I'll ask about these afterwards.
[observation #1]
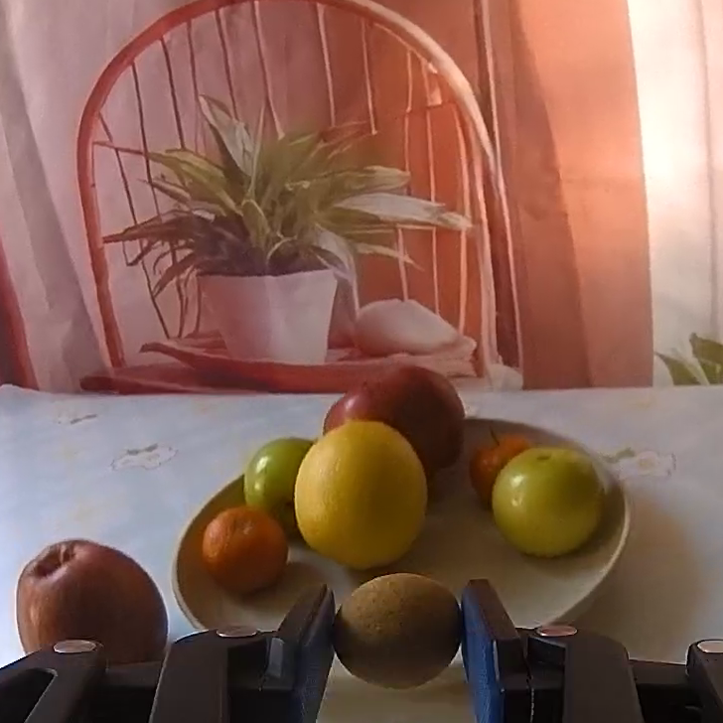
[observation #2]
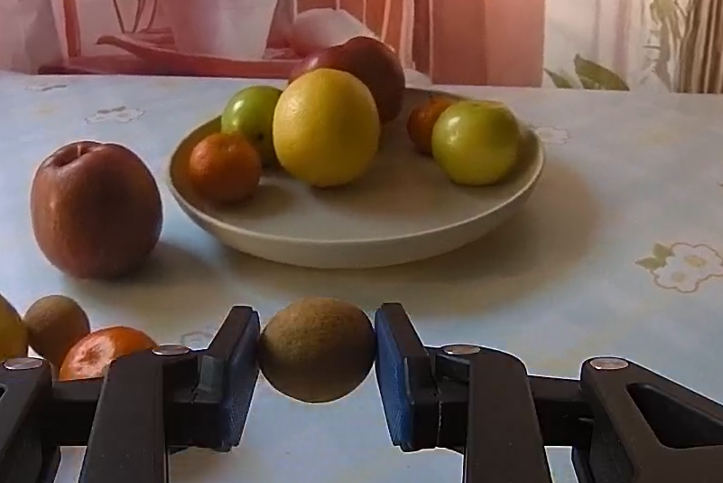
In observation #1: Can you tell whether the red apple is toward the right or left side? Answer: Left
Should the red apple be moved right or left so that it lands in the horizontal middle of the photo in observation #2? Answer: Right
